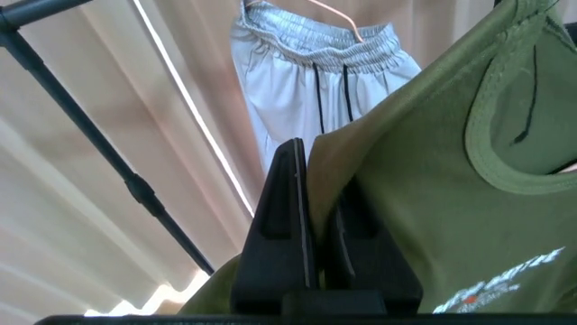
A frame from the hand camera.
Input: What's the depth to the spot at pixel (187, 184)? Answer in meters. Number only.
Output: 0.897
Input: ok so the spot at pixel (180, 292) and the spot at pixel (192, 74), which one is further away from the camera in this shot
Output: spot at pixel (180, 292)
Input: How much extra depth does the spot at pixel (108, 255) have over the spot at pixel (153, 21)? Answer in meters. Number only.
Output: 0.436
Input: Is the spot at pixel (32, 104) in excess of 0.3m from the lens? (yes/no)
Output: Yes.
